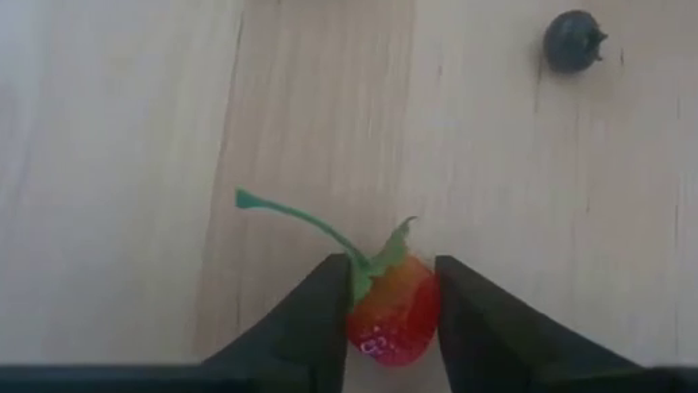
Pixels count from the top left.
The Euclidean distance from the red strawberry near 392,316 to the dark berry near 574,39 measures 8.2 cm.
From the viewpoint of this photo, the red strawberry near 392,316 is 9.1 cm away.
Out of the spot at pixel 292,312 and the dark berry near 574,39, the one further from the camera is the dark berry near 574,39.
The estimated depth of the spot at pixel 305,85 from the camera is 11.0 cm.
